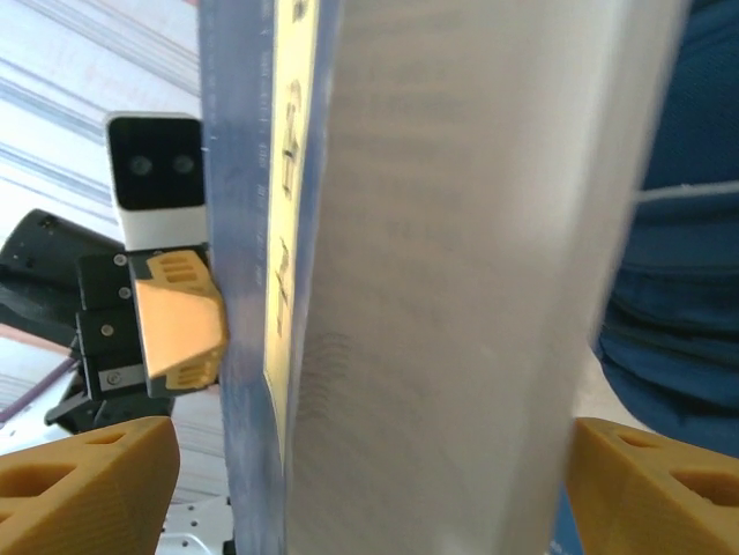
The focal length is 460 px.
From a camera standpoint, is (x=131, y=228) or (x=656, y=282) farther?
(x=656, y=282)

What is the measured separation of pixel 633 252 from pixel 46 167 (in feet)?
2.121

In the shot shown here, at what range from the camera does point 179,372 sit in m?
0.159

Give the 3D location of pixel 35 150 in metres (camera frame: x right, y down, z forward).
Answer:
(-0.410, -0.153, 0.557)

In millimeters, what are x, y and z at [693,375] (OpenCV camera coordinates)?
(171, 53, 236)

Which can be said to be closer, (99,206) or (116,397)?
(116,397)

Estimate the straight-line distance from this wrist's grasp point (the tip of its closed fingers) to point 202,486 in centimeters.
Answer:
80.8

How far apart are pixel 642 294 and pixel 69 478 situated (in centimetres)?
29.8

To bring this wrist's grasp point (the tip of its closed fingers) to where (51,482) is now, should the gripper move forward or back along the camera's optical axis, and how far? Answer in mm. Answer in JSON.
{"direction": "back", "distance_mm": 21}

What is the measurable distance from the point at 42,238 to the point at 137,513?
0.232m

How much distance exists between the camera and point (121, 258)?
8.08 inches

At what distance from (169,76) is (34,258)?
0.433 metres

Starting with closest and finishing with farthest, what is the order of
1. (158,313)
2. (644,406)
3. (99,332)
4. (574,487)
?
(574,487), (158,313), (99,332), (644,406)

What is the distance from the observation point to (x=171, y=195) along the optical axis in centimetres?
21.1

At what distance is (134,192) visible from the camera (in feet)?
0.666

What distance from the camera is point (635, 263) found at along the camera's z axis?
284 mm

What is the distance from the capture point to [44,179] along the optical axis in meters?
0.568

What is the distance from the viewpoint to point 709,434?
0.224 metres

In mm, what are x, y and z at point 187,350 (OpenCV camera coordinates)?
(-59, 25, 150)

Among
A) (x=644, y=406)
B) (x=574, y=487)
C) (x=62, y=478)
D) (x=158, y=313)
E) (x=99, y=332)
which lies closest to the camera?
(x=62, y=478)

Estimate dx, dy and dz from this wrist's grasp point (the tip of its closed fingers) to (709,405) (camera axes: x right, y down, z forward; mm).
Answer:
(171, 31, 132)

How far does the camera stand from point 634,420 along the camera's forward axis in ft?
0.993

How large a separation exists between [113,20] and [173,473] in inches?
25.26

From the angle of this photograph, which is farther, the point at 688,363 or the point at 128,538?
the point at 688,363

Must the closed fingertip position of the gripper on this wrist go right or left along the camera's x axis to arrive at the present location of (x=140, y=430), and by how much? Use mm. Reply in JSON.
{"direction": "left", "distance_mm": 42}

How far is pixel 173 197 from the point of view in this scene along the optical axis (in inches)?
8.31

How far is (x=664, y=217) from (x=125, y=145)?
0.979 ft
